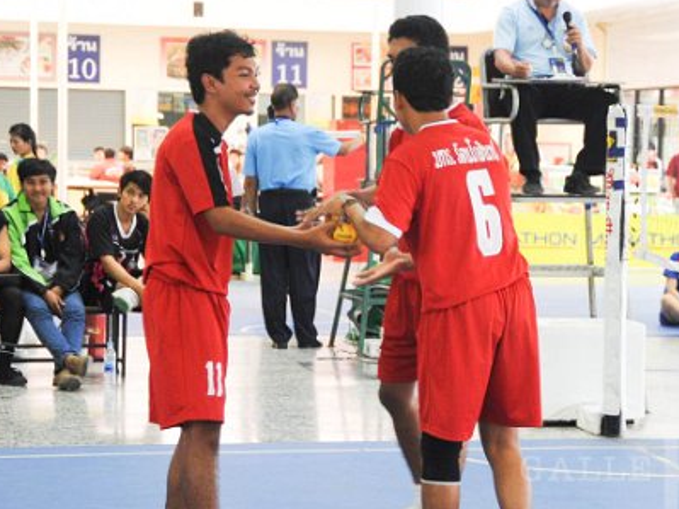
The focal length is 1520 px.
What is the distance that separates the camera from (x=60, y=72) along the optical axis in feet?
75.5

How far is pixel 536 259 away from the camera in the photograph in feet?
61.1

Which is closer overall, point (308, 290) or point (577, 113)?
point (577, 113)

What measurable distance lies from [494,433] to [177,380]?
3.42ft

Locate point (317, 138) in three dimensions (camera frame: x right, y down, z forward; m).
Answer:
(-0.18, -0.95, 12.49)

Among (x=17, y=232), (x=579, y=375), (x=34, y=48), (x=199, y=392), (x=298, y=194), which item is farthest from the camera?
(x=34, y=48)

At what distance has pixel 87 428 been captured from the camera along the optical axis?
8.48m

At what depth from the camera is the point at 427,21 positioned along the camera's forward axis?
5.37 metres

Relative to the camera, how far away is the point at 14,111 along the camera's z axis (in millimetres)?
33258

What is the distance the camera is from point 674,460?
7.52 meters

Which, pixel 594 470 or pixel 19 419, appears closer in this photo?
pixel 594 470

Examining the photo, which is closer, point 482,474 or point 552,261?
point 482,474

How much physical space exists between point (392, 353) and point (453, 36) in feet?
98.1

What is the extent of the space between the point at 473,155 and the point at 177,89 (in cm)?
2866

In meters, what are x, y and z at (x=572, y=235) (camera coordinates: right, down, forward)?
(2.99, -0.24, 19.35)

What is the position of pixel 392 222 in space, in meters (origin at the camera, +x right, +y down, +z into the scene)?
(0.16, -0.10, 4.69)

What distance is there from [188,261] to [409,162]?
31.6 inches

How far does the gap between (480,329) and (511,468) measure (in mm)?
488

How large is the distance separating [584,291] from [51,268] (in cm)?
862

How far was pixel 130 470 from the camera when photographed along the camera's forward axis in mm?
7196

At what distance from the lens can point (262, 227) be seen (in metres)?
4.95

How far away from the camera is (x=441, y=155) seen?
15.7 feet

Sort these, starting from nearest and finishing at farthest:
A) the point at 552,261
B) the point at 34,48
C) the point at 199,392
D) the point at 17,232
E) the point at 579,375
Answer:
1. the point at 199,392
2. the point at 579,375
3. the point at 17,232
4. the point at 552,261
5. the point at 34,48
